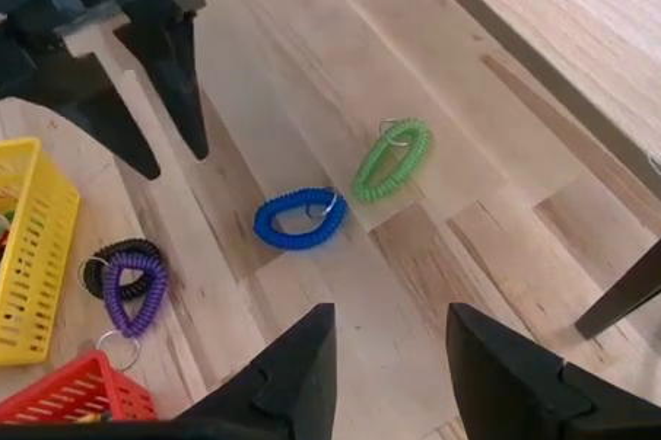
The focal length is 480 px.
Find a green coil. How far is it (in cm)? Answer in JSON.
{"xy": [409, 130], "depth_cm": 31.7}
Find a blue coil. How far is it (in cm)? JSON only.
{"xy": [305, 197], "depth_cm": 31.2}
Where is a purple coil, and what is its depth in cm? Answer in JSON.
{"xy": [127, 261], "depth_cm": 30.5}
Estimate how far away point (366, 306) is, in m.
0.285
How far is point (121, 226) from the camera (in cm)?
34.3
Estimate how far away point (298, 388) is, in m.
0.066
